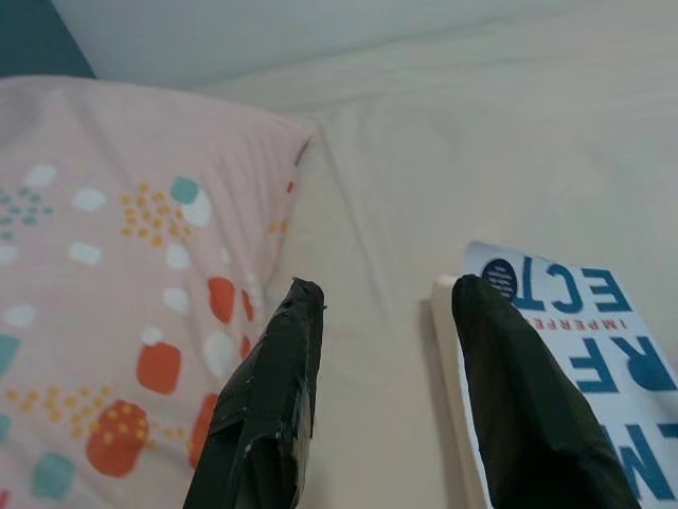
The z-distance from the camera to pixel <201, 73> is 81.8cm.
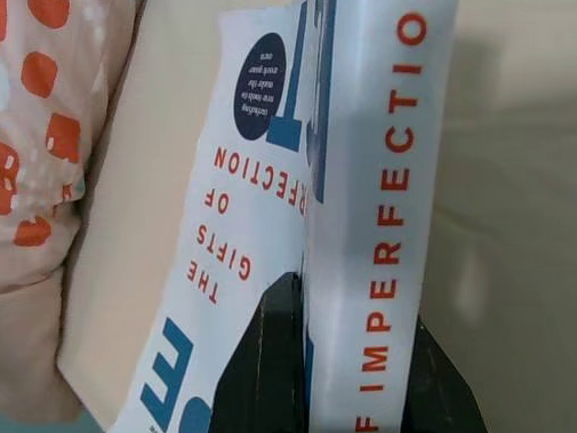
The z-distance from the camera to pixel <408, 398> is 6.8cm.
